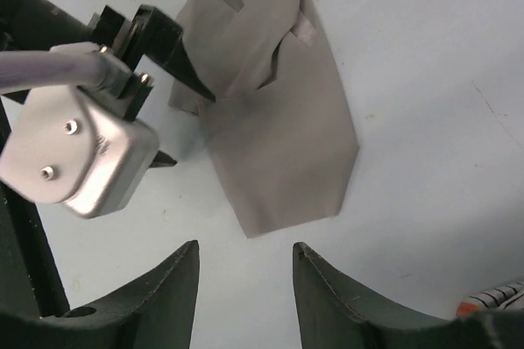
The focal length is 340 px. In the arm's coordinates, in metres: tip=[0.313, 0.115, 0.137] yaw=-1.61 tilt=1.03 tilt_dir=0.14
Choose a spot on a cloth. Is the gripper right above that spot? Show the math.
Cloth: pixel (283, 145)
Where the gripper would land: (292, 250)
Error right in the picture: about -0.005 m
Error up in the picture: about 0.084 m
Picture right, in the arm's axes = (cos(yaw), sin(yaw)) = (cos(-1.61), sin(-1.61)) = (-0.039, -0.999)
Picture up, in the arm's axes = (-sin(yaw), cos(yaw)) = (0.999, -0.039)
Move = error right * picture right + error up * picture up = -0.005 * (-0.039, -0.999) + 0.084 * (0.999, -0.039) = (0.084, 0.002) m
New position = tip + move = (0.313, 0.115) + (0.084, 0.002) = (0.397, 0.117) m
Length of the move = sqrt(0.084^2 + 0.002^2) = 0.084 m
Lined up (within 0.02 m)? 0.084 >= 0.02, so no
